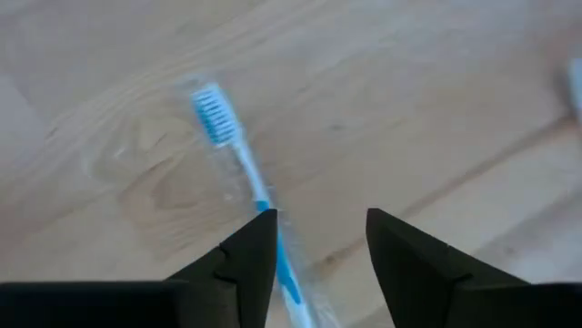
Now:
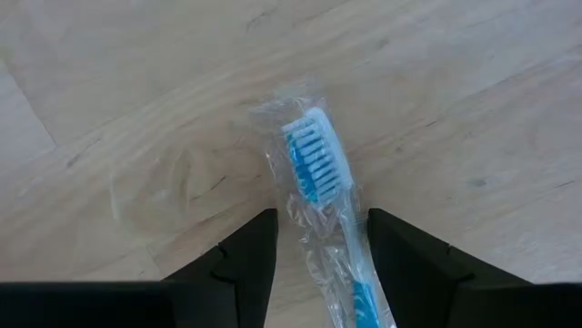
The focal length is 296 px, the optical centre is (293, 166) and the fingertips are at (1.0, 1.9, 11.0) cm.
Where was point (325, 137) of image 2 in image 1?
[218, 100]
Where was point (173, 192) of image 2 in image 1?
[128, 149]
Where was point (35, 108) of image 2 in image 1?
[25, 96]
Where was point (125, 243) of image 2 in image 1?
[94, 190]
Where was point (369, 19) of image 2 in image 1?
[251, 26]
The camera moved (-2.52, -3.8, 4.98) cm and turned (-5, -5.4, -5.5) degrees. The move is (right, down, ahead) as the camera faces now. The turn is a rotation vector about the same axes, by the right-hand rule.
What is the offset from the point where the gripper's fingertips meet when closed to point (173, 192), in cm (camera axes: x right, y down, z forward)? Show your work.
Match in image 1: (128, 149)
Lens distortion: small
Without the rotation = (128, 149) rotated by (5, 5.4, 5.5) degrees = (165, 110)
Parallax in y = 110 - 192 = -82 px
Pixels from centre = 110 - 166 = -56 px
Depth = (focal length * move down - pixels from centre * move ahead) / parallax = (296 * (-3.8) - (-56) * 4.98) / (-82) = (-1124.8 - (-278.88)) / (-82) = -845.92 / (-82) = 10.3 cm
Right of the camera = (x - centre x) * depth / focal length = (173 - 293) * 10.3 / 296 = -4.2 cm
Down from the camera = (y - centre y) * depth / focal length = (192 - 166) * 10.3 / 296 = 0.9 cm
From the fingertips = (right, down, depth) - fingertips = (-4.2, 0.9, 10.3) - (1.0, 1.9, 11.0) = (-5.2, -1.0, -0.7) cm
Between the fingers? no
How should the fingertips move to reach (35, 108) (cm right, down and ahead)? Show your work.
Match in image 1: (25, 96)
Lens distortion: small
Without the rotation = (25, 96) rotated by (5, 5.4, 5.5) degrees = (74, 51)
Parallax in y = 51 - 108 = -57 px
Pixels from centre = 51 - 166 = -115 px
Depth = (focal length * move down - pixels from centre * move ahead) / parallax = (296 * (-3.8) - (-115) * 4.98) / (-57) = (-1124.8 - (-572.7)) / (-57) = -552.1 / (-57) = 9.7 cm
Right of the camera = (x - centre x) * depth / focal length = (35 - 293) * 9.7 / 296 = -8.5 cm
Down from the camera = (y - centre y) * depth / focal length = (108 - 166) * 9.7 / 296 = -1.9 cm
From the fingertips = (right, down, depth) - fingertips = (-8.5, -1.9, 9.7) - (1.0, 1.9, 11.0) = (-9.5, -3.8, -1.3) cm
Between the fingers? no
